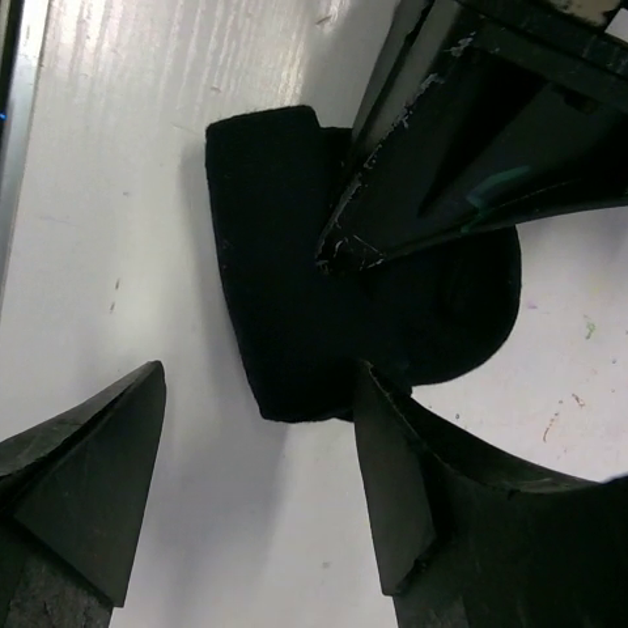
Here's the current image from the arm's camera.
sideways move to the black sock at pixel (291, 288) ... Right by 1.0 cm.
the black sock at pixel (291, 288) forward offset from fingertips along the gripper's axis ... 2.4 cm.
